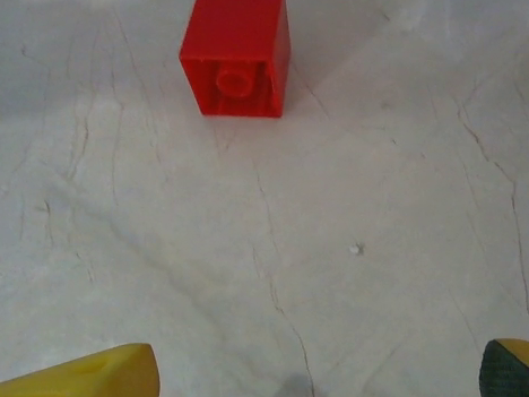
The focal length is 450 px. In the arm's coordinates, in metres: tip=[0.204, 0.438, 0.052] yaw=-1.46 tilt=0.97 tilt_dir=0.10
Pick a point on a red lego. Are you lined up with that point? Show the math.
Red lego: at (234, 55)
Spot straight below the gripper: (320, 389)
Error right in the picture ≈ -0.027 m
Error up in the picture ≈ 0.100 m
Picture right, in the arm's axes = (cos(yaw), sin(yaw)) = (cos(-1.46), sin(-1.46)) = (0.111, -0.994)
Picture up, in the arm's axes = (-sin(yaw), cos(yaw)) = (0.994, 0.111)
Move = error right × picture right + error up × picture up = -0.027 × (0.111, -0.994) + 0.100 × (0.994, 0.111) = (0.096, 0.038) m
New position = tip + move = (0.204, 0.438) + (0.096, 0.038) = (0.300, 0.476) m
Distance to move = √(0.096² + 0.038²) = 0.103 m
Lined up (within 0.02 m)? 0.103 ≥ 0.02, so no
